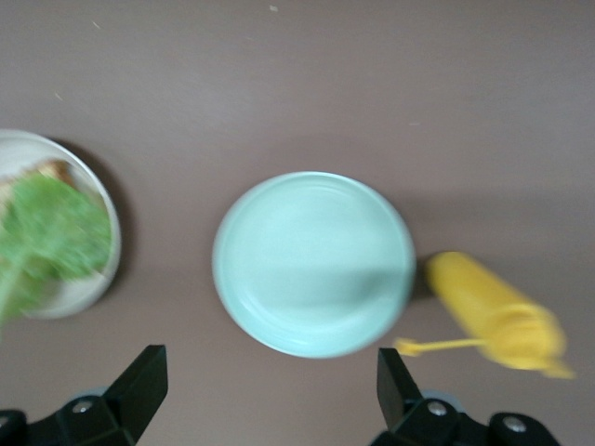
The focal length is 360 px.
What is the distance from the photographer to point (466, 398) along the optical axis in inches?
16.51

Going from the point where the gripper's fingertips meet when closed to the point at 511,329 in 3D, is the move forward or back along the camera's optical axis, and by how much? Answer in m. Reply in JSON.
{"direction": "forward", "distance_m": 0.078}

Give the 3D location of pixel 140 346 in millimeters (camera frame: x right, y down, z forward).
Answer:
(-190, 146, 428)

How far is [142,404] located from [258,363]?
315 mm

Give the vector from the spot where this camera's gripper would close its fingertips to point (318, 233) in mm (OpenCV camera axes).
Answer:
(30, -50, 217)

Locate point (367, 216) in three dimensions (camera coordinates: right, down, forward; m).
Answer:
(0.069, -0.009, 0.369)

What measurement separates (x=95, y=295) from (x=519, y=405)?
50.1cm

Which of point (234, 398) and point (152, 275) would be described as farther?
point (234, 398)

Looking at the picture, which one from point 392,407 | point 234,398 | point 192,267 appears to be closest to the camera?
point 392,407

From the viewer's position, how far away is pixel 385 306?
1.255 ft

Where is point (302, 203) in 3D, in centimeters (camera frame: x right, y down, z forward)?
(0.3, -2.1, 37.2)

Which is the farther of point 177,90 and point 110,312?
point 110,312

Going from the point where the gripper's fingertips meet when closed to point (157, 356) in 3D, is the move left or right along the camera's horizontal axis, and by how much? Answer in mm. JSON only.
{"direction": "left", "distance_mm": 44}

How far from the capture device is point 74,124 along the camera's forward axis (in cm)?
37.7

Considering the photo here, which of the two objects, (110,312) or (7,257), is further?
(110,312)

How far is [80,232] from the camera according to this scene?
367 millimetres

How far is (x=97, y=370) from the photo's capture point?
438 mm

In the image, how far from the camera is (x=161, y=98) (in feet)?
1.204

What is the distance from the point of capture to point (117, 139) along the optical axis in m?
0.378

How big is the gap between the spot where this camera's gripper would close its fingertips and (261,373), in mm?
290

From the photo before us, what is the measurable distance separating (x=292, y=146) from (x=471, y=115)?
0.593ft

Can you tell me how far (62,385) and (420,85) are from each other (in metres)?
0.543

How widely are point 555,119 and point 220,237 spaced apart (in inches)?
13.89

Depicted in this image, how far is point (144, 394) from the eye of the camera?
0.417 feet

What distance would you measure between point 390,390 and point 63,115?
41.4cm

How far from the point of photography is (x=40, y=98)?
37.3cm

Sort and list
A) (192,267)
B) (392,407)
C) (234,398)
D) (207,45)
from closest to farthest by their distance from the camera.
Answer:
1. (392,407)
2. (207,45)
3. (192,267)
4. (234,398)
